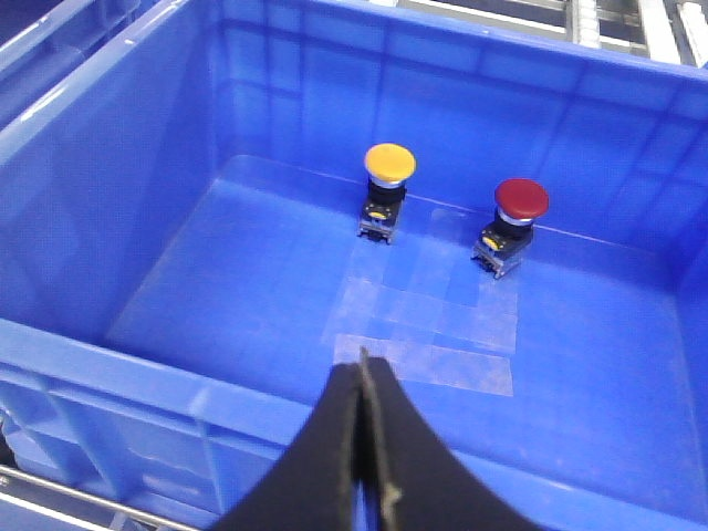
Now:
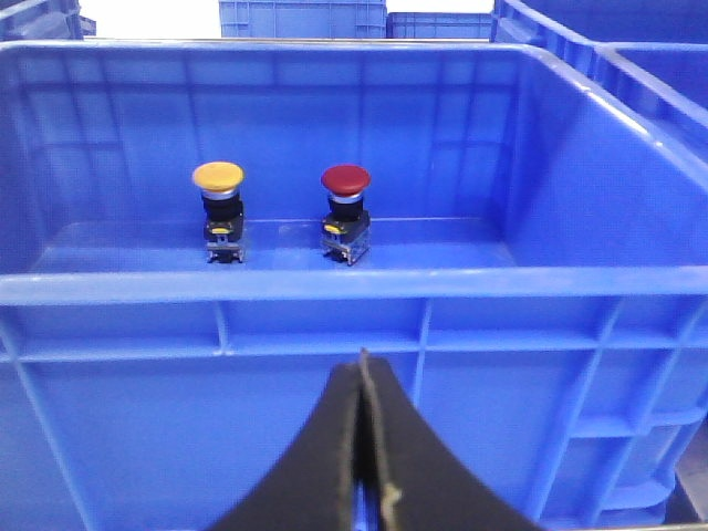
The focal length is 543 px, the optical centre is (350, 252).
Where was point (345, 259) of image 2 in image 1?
[493, 271]
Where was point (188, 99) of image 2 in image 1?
[379, 67]
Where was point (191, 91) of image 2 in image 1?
[385, 60]
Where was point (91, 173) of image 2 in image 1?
[267, 115]
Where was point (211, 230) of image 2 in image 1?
[369, 213]
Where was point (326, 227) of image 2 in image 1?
[485, 239]
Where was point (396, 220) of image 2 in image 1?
[559, 233]
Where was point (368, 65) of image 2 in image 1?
[588, 75]
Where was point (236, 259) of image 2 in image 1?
[384, 239]
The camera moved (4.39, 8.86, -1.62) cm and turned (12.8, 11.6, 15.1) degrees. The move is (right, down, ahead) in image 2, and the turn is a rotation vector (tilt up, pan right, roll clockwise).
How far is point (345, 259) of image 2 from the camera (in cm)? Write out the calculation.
In image 1: (493, 271)
Lens distortion: small
Without the rotation = (493, 271) rotated by (-12.8, -11.6, -15.1) degrees = (399, 368)
Parallax in y = 368 - 259 = 109 px
Pixels from centre = 368 - 252 = 116 px
Depth = (focal length × move down - pixels from centre × move ahead) / parallax = (543 × 8.86 - 116 × (-1.62)) / 109 = (4810.98 - (-187.92)) / 109 = 4998.9 / 109 = 45.9 cm
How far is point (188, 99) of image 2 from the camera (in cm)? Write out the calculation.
In image 1: (379, 67)
Lens distortion: small
Without the rotation = (379, 67) rotated by (-12.8, -11.6, -15.1) degrees = (238, 205)
Parallax in y = 205 - 99 = 106 px
Pixels from centre = 205 - 252 = -47 px
Depth = (focal length × move down - pixels from centre × move ahead) / parallax = (543 × 8.86 - (-47) × (-1.62)) / 106 = (4810.98 - 76.14) / 106 = 4734.84 / 106 = 44.7 cm
